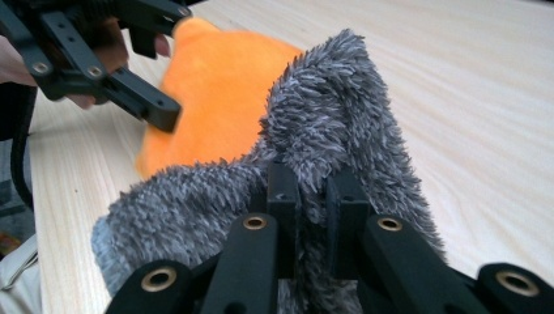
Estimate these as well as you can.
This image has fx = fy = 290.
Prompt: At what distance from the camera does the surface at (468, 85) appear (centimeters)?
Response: Approx. 27.0 centimetres.

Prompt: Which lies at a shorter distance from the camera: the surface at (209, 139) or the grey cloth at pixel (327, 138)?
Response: The grey cloth at pixel (327, 138).

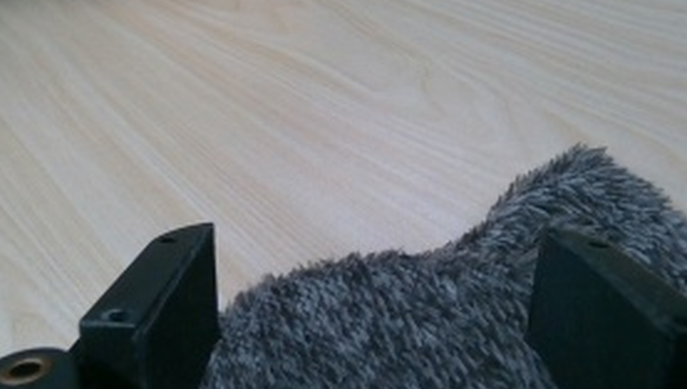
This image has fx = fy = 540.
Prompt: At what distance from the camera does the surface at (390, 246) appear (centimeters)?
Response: Approx. 17.5 centimetres.

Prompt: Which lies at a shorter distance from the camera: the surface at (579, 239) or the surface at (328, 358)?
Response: The surface at (579, 239).

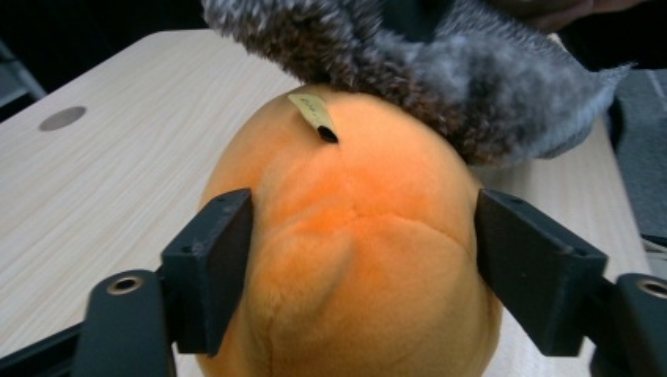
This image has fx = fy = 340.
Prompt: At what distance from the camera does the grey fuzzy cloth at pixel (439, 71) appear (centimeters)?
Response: Approx. 10.9 centimetres.

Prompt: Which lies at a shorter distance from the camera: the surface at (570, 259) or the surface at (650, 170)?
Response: The surface at (570, 259).

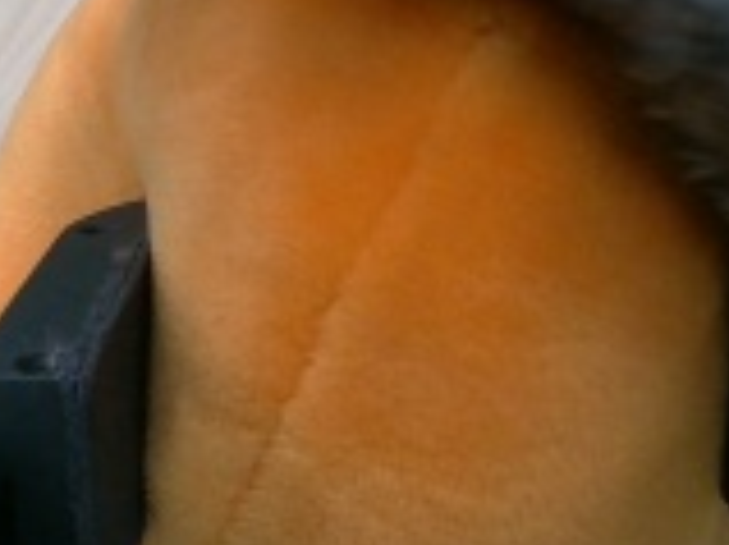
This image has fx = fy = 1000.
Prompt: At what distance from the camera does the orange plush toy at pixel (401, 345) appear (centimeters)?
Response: Approx. 7.7 centimetres.

